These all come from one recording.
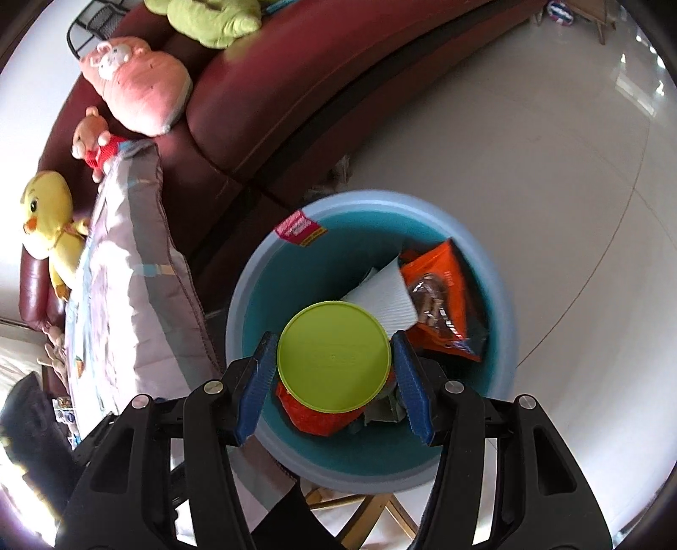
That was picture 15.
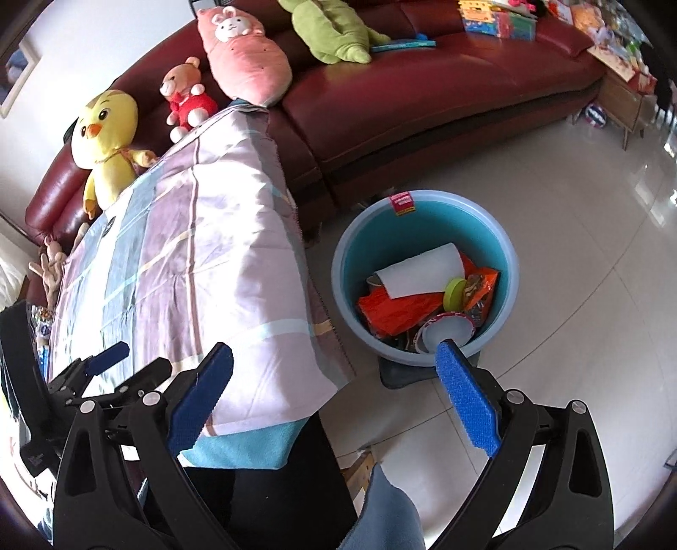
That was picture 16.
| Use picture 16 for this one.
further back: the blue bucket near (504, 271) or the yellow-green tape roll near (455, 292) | the yellow-green tape roll |
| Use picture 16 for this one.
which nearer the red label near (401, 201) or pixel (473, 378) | pixel (473, 378) |
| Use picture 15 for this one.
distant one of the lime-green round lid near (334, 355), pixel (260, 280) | pixel (260, 280) |
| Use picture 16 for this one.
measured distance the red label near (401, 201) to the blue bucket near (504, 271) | 17 cm |
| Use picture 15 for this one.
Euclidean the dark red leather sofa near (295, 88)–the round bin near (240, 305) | 39 cm |
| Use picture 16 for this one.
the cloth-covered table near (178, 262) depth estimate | 34 cm |
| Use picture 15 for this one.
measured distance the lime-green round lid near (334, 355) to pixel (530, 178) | 67 cm |
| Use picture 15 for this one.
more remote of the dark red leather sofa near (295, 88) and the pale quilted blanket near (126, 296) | the dark red leather sofa |
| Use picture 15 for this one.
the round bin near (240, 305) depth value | 23 cm |
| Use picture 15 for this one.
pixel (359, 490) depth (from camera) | 14 cm |
